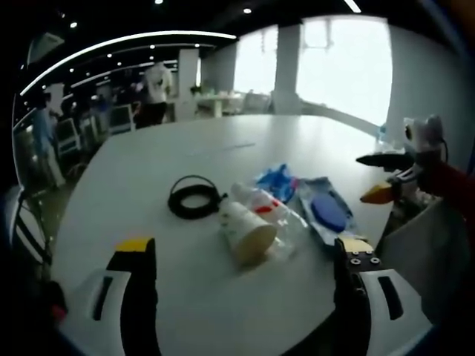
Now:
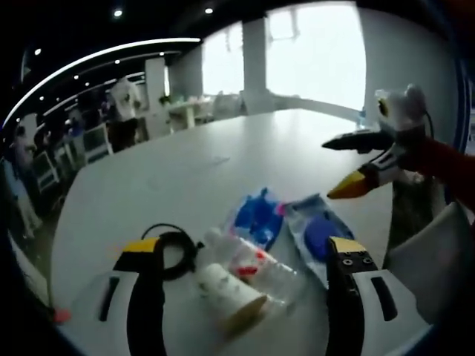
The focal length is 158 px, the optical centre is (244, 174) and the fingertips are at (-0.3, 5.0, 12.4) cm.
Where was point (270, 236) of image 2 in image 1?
[284, 198]
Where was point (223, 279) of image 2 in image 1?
[243, 211]
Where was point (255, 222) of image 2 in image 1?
[272, 187]
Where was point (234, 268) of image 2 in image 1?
[252, 207]
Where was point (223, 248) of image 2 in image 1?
[245, 195]
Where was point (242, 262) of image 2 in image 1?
[260, 204]
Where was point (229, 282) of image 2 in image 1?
[248, 213]
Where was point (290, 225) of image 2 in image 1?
[300, 194]
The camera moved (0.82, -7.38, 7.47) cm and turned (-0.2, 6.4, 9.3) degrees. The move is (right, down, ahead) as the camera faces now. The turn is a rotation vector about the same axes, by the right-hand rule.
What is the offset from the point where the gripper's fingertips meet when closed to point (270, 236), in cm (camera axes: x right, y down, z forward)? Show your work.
In image 1: (284, 198)
Lens distortion: too large to triangulate
Depth by eye ≈ 27.1 cm
Right of the camera ≈ 4.9 cm
Down from the camera ≈ 11.5 cm
Offset = (right, down, depth) - fingertips = (4.9, 11.5, 27.1) - (-0.3, 5.0, 12.4) = (5.2, 6.5, 14.7) cm
Is that point where the fingertips would close? no
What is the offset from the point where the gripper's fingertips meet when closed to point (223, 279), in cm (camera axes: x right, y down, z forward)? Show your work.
In image 1: (243, 211)
Lens distortion: too large to triangulate
Depth by eye ≈ 16.0 cm
Right of the camera ≈ -2.5 cm
Down from the camera ≈ 12.9 cm
Offset = (right, down, depth) - fingertips = (-2.5, 12.9, 16.0) - (-0.3, 5.0, 12.4) = (-2.2, 7.9, 3.6) cm
Is that point where the fingertips would close? no
